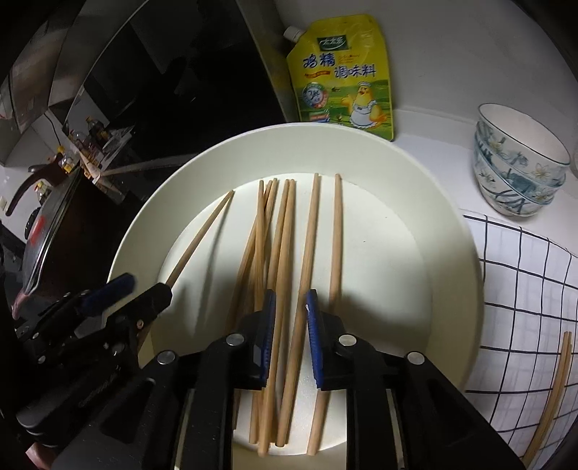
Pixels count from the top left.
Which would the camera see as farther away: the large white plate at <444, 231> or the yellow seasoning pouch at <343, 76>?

The yellow seasoning pouch, by depth.

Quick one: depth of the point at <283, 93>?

Looks like 22.0 cm.

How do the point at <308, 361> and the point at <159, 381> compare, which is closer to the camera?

Should be the point at <159, 381>.

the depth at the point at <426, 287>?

14.0 cm or so.

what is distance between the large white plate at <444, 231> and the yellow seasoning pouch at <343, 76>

~22.0 cm

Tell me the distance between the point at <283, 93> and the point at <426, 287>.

Best guess: 25.2 cm.

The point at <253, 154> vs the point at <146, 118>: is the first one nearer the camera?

yes

